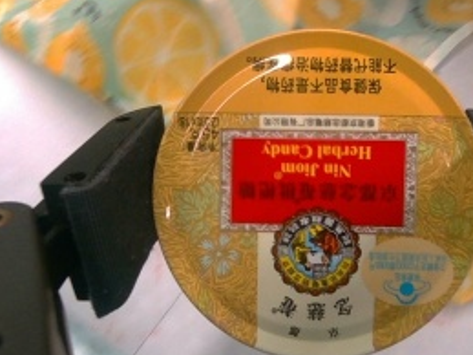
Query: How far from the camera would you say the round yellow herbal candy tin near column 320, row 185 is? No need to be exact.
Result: 8 centimetres
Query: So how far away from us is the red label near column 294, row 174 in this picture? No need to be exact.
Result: 8 centimetres
